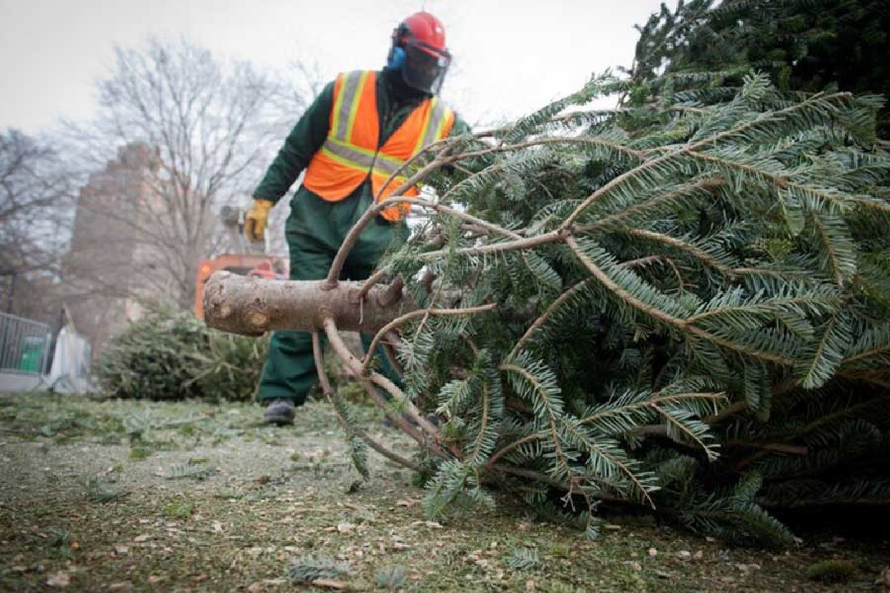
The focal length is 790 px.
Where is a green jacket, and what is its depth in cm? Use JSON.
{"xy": [318, 133], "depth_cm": 353.4}
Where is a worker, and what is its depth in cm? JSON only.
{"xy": [347, 182], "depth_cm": 347.4}
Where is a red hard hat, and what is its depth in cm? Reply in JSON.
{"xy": [420, 52], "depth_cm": 341.7}
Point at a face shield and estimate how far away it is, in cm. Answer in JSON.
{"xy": [425, 67], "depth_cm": 345.5}
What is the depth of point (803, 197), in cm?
166.6
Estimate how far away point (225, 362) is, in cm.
498.8
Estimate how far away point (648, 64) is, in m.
2.488
